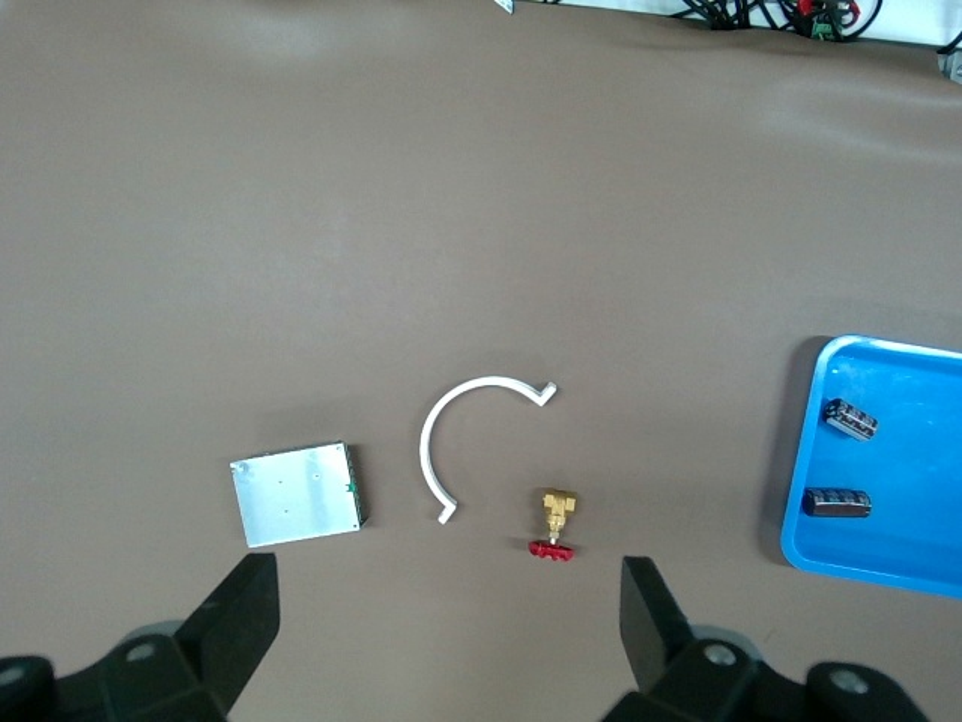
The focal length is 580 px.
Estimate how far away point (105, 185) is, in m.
0.66
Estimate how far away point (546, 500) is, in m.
0.64
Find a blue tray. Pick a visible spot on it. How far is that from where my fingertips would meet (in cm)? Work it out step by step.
Where the fingertips would meet: at (449, 588), depth ≈ 16.4 cm
Blue tray: at (907, 548), depth ≈ 65.3 cm
Forward = object depth - fingertip depth = 65.3 - 16.4 = 48.9 cm
Right of the fingertips ≈ 48.7 cm
Down from the fingertips ≈ 14.2 cm
Total distance = √(forward² + right² + down²) = √(48.9² + 48.7² + 14.2²) = 70.5 cm
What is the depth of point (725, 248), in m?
0.65
